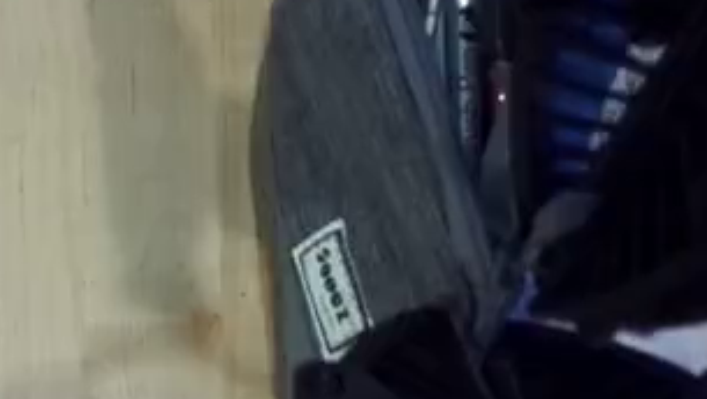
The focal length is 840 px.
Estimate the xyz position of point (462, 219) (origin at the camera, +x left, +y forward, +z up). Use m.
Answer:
(-0.025, 0.202, -0.005)

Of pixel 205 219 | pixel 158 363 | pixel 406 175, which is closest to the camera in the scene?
pixel 406 175

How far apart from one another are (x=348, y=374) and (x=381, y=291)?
65mm

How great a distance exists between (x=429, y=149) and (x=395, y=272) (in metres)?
0.031

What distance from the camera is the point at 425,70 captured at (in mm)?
215

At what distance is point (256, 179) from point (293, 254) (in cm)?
6.5

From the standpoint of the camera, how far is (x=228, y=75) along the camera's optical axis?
32.4cm

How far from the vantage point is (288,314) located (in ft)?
0.771

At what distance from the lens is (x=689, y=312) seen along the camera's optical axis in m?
0.137

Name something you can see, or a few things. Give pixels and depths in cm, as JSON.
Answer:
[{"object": "white label", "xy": [332, 288], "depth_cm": 22.4}]

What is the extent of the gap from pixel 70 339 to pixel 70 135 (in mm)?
78

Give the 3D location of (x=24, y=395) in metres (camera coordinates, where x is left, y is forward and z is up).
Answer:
(0.103, 0.251, -0.061)

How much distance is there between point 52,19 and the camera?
1.059ft

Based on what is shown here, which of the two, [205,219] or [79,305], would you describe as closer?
[79,305]

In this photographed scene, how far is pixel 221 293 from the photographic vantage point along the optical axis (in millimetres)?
280

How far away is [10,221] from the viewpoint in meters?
0.279

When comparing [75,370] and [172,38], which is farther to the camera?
[172,38]

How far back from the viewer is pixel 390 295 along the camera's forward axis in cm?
21.3
